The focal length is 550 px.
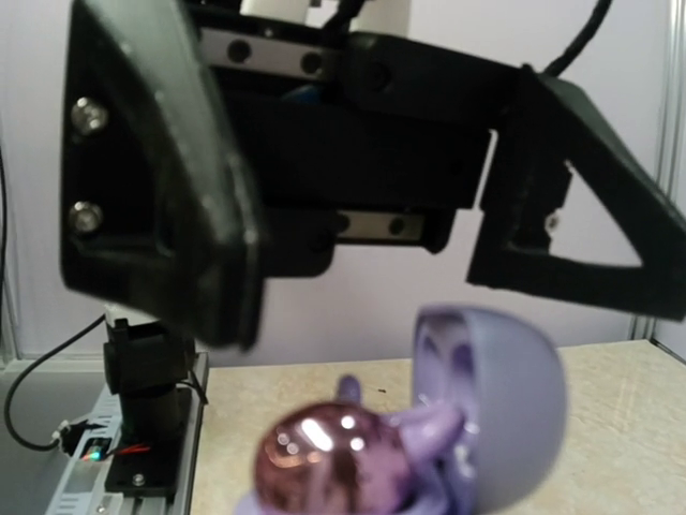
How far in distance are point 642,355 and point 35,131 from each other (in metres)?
0.943

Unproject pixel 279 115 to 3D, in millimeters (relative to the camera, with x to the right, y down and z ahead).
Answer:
(-15, -36, 134)

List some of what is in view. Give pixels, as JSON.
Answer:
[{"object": "lid", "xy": [504, 398]}]

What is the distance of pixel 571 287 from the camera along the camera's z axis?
0.432 ft

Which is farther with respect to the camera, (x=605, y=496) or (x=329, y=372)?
(x=329, y=372)

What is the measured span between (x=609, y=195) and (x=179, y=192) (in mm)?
100

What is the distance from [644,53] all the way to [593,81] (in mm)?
111

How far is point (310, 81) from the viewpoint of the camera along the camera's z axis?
0.468ft

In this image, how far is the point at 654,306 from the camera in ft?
0.356

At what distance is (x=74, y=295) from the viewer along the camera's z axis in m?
0.732

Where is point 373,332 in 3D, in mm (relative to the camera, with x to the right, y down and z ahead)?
(54, 111, 813)

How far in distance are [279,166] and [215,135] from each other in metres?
0.071

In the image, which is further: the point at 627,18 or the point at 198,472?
the point at 627,18

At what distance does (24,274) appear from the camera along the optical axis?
0.709m

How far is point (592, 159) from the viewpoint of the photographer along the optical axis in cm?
12.6

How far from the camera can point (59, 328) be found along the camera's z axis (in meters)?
0.741

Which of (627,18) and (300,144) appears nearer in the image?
(300,144)

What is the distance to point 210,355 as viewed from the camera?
791 millimetres
